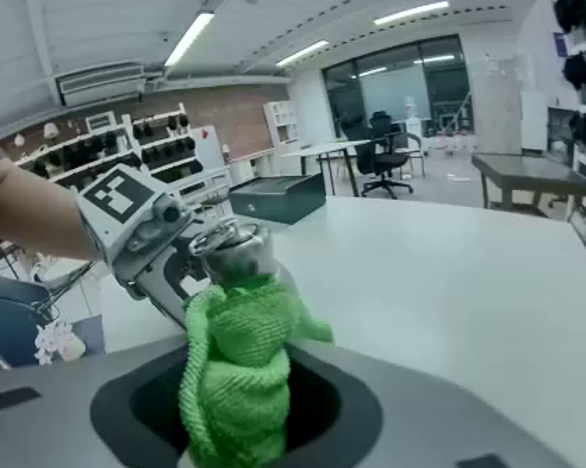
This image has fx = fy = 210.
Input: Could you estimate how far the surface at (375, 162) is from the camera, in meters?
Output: 2.435 meters
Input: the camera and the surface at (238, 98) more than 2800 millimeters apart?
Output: Yep
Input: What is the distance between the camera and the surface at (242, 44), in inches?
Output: 121.2 inches
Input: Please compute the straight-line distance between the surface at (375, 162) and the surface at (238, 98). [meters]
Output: 3.737 meters
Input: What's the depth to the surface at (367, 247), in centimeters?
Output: 33.9 centimeters
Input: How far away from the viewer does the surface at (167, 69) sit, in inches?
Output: 103.3 inches
